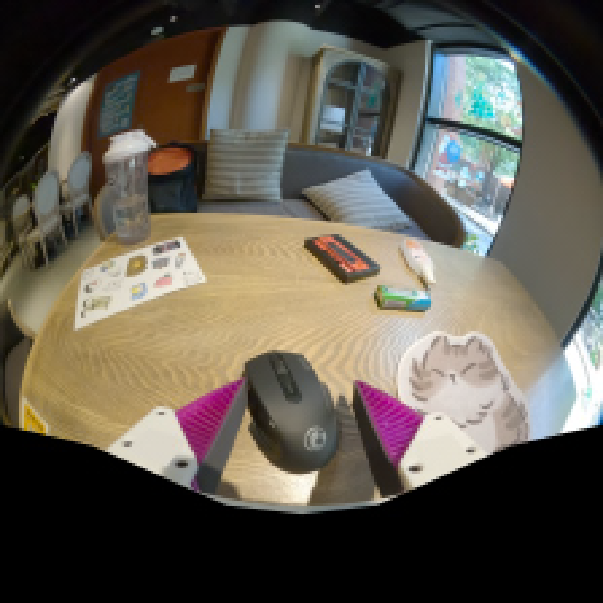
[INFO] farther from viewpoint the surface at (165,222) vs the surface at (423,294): the surface at (165,222)
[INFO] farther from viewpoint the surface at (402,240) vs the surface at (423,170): the surface at (423,170)
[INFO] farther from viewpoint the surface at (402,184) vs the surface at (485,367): the surface at (402,184)
